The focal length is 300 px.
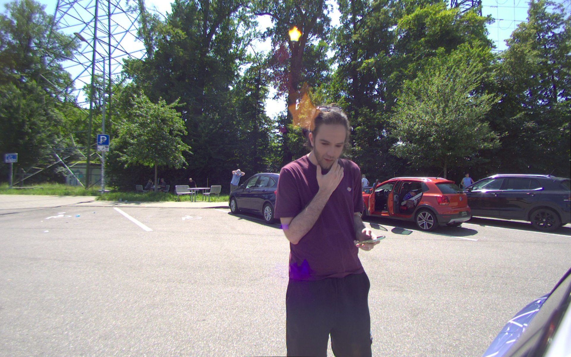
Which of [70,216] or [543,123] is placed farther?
[543,123]

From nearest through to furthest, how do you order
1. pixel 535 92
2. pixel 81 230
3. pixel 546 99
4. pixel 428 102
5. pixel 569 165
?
pixel 81 230 → pixel 428 102 → pixel 569 165 → pixel 535 92 → pixel 546 99

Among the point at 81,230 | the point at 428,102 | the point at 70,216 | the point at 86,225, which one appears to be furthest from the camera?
the point at 428,102

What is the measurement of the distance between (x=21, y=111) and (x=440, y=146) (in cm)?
3415

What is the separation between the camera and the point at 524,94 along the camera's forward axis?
815 inches

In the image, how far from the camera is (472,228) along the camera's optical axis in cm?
844

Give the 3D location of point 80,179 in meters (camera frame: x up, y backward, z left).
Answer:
(-0.49, -36.95, 25.21)

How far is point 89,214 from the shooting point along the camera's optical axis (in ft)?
36.1

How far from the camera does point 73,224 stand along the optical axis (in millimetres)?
8772

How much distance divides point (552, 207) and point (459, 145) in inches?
340

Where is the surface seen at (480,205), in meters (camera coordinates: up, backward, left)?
(-0.96, -9.73, -6.54)

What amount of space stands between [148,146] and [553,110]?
26.6 m

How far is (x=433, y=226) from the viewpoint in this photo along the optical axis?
26.5ft

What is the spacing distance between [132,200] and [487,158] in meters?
23.0

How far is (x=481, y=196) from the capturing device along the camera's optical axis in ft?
31.6

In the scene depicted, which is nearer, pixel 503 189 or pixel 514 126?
pixel 503 189

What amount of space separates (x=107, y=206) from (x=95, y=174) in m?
29.1

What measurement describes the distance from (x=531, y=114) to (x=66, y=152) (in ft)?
164

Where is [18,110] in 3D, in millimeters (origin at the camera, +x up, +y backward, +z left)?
(5562, -26270, 23448)

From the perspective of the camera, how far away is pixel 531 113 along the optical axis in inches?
821

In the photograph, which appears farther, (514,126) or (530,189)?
(514,126)

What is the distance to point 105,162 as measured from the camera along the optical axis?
3029cm

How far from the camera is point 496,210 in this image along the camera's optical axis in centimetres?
932
